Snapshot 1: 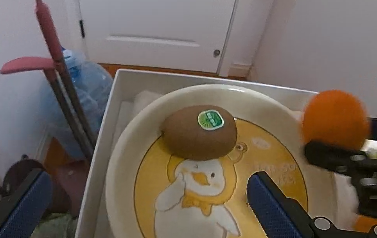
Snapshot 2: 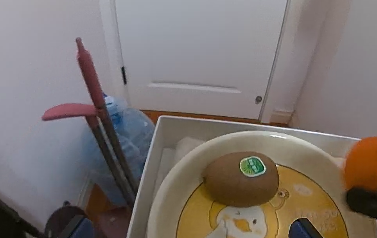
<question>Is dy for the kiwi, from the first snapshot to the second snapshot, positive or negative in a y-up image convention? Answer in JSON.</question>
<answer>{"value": "negative"}</answer>
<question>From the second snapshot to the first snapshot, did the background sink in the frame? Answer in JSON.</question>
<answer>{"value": "no"}</answer>
